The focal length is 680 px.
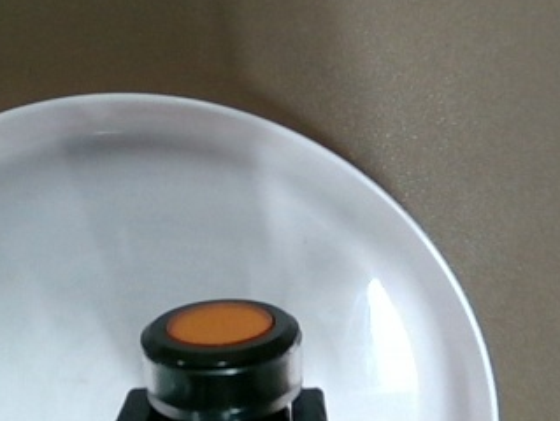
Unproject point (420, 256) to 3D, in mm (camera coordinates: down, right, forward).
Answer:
(11, 35, 171)

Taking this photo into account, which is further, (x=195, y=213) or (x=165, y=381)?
(x=195, y=213)

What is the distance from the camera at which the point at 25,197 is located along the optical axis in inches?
6.87

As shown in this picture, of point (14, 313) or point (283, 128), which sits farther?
point (14, 313)

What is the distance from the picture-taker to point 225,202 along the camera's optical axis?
0.176 metres

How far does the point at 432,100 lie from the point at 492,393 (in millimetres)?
76

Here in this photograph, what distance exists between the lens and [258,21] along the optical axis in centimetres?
17.0

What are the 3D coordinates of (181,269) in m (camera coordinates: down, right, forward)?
(0.015, -0.026, 0.181)

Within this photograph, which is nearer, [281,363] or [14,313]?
[281,363]

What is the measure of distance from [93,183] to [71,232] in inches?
0.58

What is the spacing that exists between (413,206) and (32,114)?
0.326 ft

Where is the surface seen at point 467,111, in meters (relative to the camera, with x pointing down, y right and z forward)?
(-0.026, 0.049, 0.177)

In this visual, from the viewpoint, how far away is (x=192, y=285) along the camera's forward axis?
0.182 metres

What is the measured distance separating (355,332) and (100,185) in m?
0.078

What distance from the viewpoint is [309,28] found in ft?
0.560

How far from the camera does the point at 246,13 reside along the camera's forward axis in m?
0.169

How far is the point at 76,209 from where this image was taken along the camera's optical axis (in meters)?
0.176

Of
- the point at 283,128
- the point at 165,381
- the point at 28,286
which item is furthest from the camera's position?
the point at 28,286

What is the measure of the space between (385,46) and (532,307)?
0.083 meters

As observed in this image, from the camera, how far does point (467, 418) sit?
183 millimetres

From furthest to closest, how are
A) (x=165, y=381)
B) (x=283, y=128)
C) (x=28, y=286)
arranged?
(x=28, y=286), (x=283, y=128), (x=165, y=381)

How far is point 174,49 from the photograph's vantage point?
0.171m

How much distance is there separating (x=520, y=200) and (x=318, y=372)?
71 millimetres
